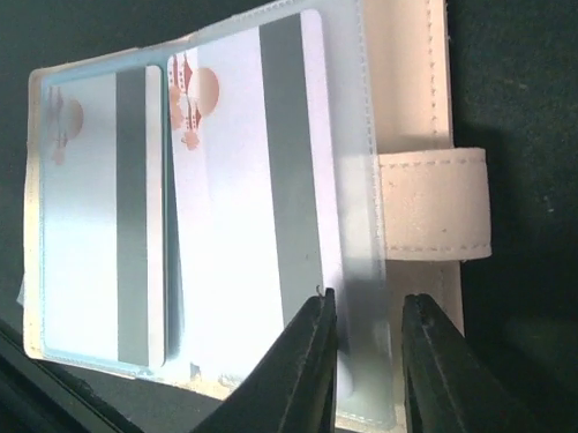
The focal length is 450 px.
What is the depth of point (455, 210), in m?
0.09
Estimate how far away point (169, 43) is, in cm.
12.6
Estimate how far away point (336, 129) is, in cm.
9.6
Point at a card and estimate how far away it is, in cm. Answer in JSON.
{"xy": [103, 307], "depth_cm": 13.8}
